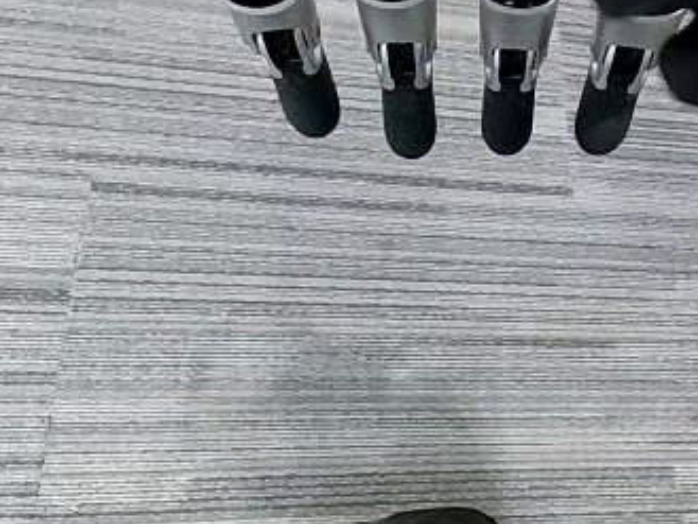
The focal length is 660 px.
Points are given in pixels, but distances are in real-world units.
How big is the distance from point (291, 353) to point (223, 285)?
8.3 centimetres

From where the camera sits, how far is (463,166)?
636 millimetres

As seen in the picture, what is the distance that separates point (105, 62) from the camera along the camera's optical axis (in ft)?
2.133

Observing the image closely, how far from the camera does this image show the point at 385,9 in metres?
0.145

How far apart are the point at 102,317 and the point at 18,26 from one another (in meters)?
0.283

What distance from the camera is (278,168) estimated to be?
626mm

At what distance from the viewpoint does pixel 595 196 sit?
2.079 feet

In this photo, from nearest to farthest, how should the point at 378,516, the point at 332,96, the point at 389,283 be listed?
the point at 332,96
the point at 378,516
the point at 389,283

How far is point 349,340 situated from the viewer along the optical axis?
0.579 metres

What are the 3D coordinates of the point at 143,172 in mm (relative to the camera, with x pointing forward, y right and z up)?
(620, -176, 77)

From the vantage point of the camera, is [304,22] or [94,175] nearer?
[304,22]

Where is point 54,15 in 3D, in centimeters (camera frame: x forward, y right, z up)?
(66.1, -26.2, 22.3)

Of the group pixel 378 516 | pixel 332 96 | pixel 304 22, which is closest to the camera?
pixel 304 22

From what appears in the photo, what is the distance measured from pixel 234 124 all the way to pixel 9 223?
20.1 cm

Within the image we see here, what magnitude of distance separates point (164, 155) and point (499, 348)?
0.345m

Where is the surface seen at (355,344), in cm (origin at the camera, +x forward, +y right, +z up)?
(57.8, 0.7, -7.2)

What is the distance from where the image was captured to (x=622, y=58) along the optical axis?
147 mm

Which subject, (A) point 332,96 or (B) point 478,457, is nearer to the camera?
(A) point 332,96

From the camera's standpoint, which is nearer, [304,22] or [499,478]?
[304,22]

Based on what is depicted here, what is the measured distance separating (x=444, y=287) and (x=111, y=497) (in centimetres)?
31.5

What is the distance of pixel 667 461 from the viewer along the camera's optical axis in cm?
55.8

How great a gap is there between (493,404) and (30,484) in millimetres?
367

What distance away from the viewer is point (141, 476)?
544 mm
